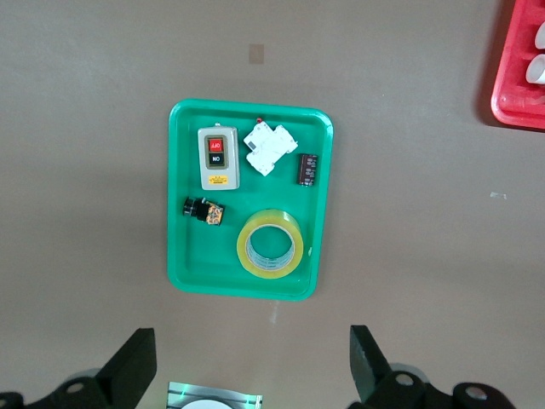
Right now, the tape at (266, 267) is 40.2 cm from the gripper tips.
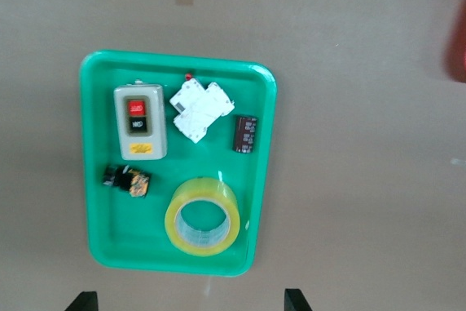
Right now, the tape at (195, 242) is 32.8 cm from the gripper tips.
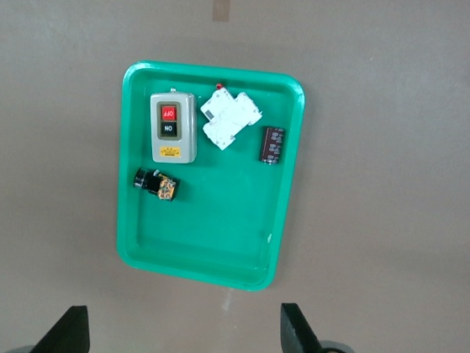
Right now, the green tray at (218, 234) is 37.7 cm from the gripper tips.
